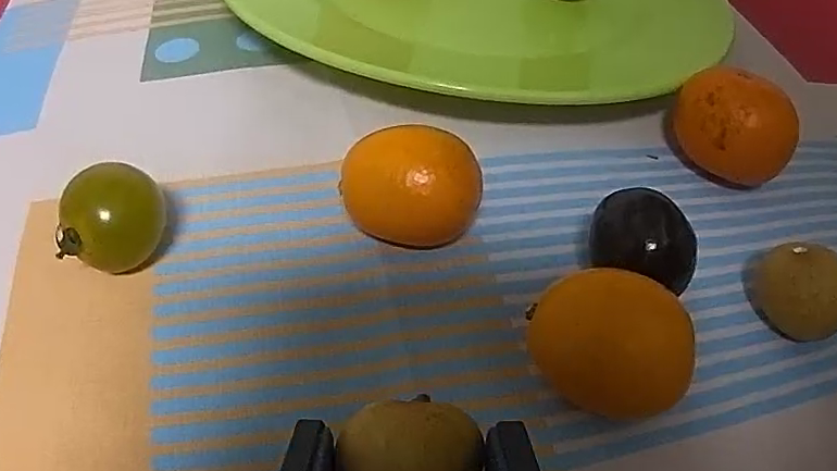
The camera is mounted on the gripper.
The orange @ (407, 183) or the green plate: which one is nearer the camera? orange
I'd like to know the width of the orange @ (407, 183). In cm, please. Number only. 3.5
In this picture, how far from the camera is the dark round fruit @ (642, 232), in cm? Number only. 15.0
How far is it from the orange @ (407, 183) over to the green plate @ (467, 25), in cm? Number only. 11.4
